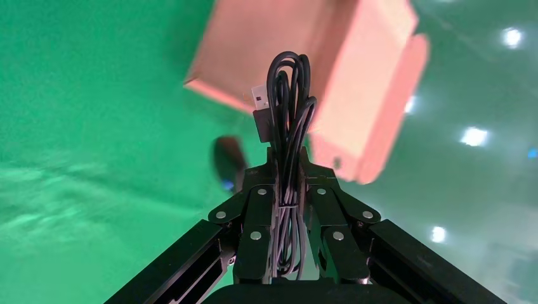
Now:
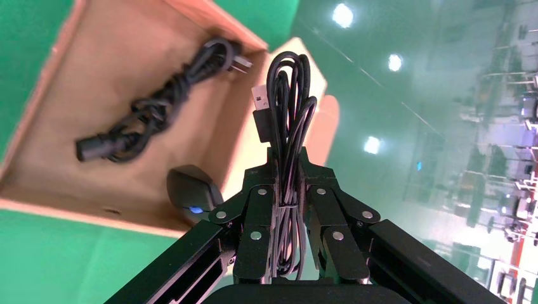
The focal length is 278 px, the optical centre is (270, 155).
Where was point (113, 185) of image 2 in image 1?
[246, 88]
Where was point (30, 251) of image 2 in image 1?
[197, 126]
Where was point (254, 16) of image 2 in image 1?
out of view
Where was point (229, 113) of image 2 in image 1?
[333, 37]
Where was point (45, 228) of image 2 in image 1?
[206, 111]
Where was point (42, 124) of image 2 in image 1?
[207, 36]
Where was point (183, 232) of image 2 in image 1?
hidden
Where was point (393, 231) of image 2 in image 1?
on the gripper
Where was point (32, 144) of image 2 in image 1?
[201, 50]
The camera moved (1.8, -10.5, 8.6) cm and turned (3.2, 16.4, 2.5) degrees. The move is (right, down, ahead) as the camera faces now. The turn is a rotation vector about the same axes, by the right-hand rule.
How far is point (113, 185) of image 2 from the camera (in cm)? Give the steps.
In image 1: (246, 88)
Lens distortion: small
Corrected for the turn = (246, 88) rotated by (-3.2, -16.4, -2.5) degrees = (159, 103)
Shift in y = 103 − 185 = -82 px
Pixels from centre = 103 − 155 = -52 px
Depth = (focal length × move down − pixels from centre × move ahead) / shift = (278 × (-10.5) − (-52) × 8.6) / (-82) = (-2919 − (-447.2)) / (-82) = -2471.8 / (-82) = 30.1 cm
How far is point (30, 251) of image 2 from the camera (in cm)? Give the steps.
In image 1: (197, 126)
Lens distortion: small
Corrected for the turn = (197, 126) rotated by (-3.2, -16.4, -2.5) degrees = (102, 144)
Shift in y = 144 − 251 = -107 px
Pixels from centre = 144 − 155 = -11 px
Depth = (focal length × move down − pixels from centre × move ahead) / shift = (278 × (-10.5) − (-11) × 8.6) / (-107) = (-2919 − (-94.6)) / (-107) = -2824.4 / (-107) = 26.4 cm
